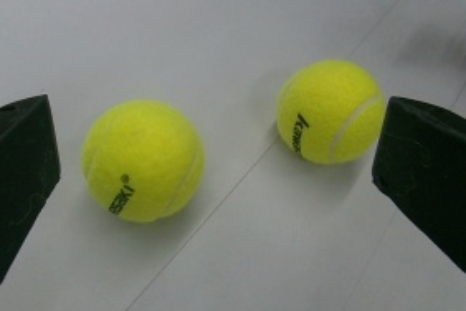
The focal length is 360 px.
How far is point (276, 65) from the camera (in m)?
0.297
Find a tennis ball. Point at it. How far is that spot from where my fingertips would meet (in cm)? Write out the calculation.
Where the fingertips would meet: pixel (209, 128), depth ≈ 10.8 cm
Tennis ball: pixel (142, 156), depth ≈ 16.8 cm
Forward = object depth − fingertip depth = 16.8 − 10.8 = 6.0 cm
Right of the fingertips ≈ -2.8 cm
Down from the fingertips ≈ 1.0 cm
Distance = √(forward² + right² + down²) = √(6.0² + (-2.8)² + 1.0²) = 6.7 cm
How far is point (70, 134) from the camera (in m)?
0.237
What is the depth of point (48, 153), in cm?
8.8
